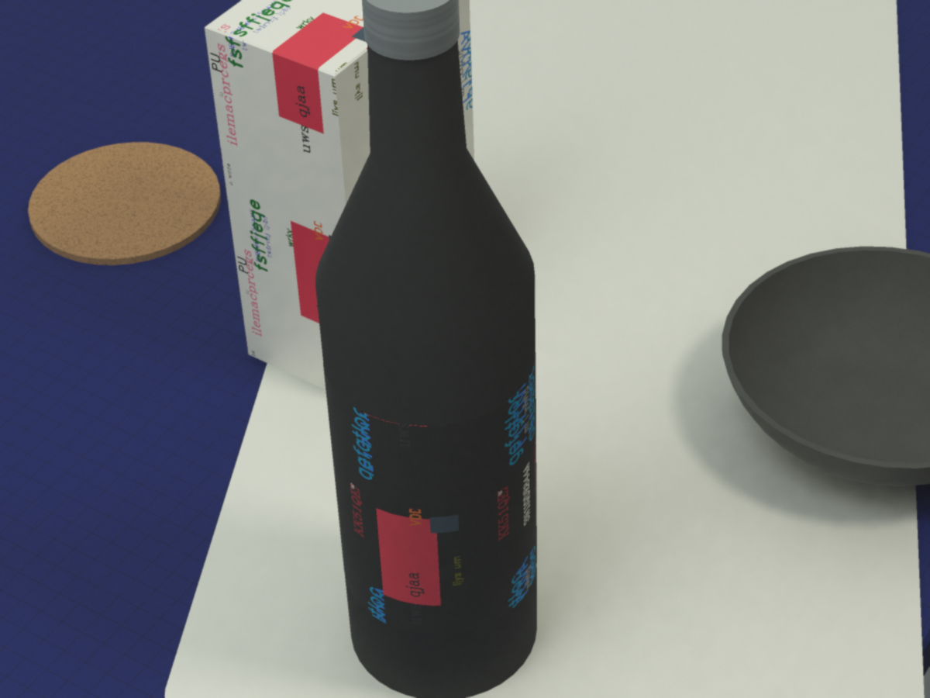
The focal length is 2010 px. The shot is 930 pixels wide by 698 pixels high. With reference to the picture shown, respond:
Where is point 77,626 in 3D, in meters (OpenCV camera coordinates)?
(-0.159, 0.114, 0.826)

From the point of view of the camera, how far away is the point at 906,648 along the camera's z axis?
802 mm

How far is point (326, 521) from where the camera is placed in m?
0.863

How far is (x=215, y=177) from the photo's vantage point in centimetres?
104.6

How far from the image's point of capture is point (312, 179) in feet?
2.756

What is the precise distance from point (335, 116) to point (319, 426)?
0.163 meters

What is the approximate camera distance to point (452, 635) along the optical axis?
76.4cm

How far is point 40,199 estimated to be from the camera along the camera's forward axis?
1.036 meters

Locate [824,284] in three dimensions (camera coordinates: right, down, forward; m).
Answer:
(0.166, -0.030, 0.927)

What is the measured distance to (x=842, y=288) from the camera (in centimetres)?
92.9

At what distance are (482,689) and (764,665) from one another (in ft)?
0.370

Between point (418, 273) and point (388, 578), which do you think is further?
point (388, 578)

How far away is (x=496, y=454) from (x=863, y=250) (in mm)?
287

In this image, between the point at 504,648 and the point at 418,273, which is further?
the point at 504,648

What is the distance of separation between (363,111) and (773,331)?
0.735 feet

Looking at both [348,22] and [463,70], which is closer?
[348,22]

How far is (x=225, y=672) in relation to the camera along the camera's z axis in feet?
2.635
